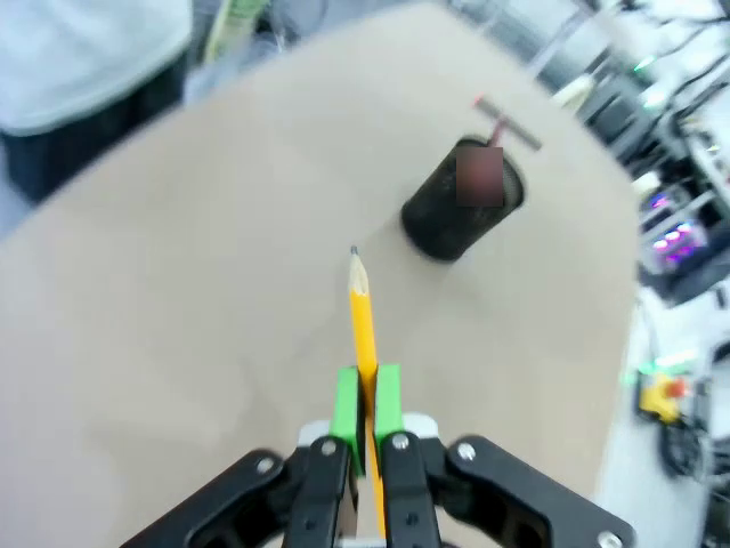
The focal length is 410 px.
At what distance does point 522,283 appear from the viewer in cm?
45.5

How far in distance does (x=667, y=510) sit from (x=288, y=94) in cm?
98.5

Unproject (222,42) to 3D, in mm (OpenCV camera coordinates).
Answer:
(-605, -1004, 1433)

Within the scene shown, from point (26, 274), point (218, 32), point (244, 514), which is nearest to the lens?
point (244, 514)

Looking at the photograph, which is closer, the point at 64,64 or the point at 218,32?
the point at 64,64

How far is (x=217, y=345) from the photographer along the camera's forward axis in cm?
29.4

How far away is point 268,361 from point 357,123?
11.42 inches

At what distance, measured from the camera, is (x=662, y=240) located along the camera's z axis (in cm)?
226.7

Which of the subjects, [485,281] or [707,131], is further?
[707,131]

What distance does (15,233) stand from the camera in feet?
0.819

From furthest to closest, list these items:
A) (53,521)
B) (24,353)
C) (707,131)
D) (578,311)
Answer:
(707,131)
(578,311)
(24,353)
(53,521)

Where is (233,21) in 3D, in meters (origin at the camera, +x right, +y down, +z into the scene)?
(-0.560, -1.089, 1.396)

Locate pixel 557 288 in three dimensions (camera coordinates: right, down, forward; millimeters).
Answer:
(236, 4, 481)

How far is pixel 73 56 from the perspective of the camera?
0.335 meters

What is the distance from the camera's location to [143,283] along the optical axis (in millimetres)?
287

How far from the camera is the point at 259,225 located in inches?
13.72

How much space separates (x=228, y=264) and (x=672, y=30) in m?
3.275

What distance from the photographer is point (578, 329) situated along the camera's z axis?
0.468m

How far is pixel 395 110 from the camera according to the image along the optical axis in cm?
48.9

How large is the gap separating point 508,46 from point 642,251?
2022mm

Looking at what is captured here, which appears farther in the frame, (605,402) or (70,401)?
(605,402)

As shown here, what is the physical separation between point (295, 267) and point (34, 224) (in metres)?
0.235

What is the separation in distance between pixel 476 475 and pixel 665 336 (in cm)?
85.0
